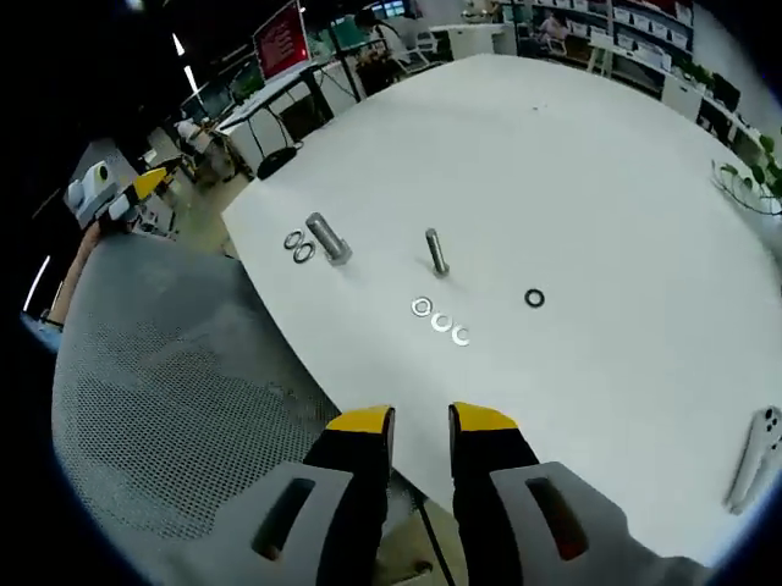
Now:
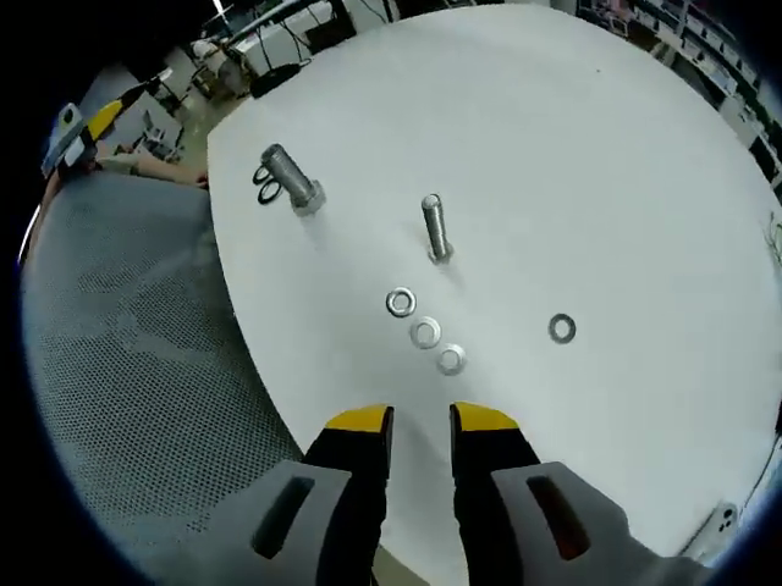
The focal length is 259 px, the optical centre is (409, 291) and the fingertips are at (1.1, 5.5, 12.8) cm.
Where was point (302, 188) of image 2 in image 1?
[335, 245]
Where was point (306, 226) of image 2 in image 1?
[341, 273]
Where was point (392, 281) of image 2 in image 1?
[412, 296]
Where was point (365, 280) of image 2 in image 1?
[391, 300]
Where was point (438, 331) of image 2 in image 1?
[450, 322]
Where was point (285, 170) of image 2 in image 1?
[325, 232]
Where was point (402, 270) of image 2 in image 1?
[418, 287]
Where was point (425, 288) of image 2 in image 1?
[436, 296]
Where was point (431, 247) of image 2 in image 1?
[434, 265]
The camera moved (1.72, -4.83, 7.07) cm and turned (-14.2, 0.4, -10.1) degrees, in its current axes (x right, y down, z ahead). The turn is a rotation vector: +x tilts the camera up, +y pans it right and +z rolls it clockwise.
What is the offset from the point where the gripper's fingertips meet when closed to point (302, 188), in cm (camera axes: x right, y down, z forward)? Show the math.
In image 1: (335, 245)
Lens distortion: too large to triangulate
Estimated depth ≈ 18.0 cm
Right of the camera ≈ -8.5 cm
Down from the camera ≈ -8.1 cm
From the fingertips = (right, down, depth) - fingertips = (-8.5, -8.1, 18.0) - (1.1, 5.5, 12.8) = (-9.6, -13.6, 5.2) cm
Between the fingers? no
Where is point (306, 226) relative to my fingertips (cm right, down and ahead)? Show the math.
In image 1: (341, 273)
Lens distortion: too large to triangulate
Estimated depth ≈ 19.5 cm
Right of the camera ≈ -8.5 cm
Down from the camera ≈ -5.3 cm
From the fingertips = (right, down, depth) - fingertips = (-8.5, -5.3, 19.5) - (1.1, 5.5, 12.8) = (-9.6, -10.8, 6.7) cm
Between the fingers? no
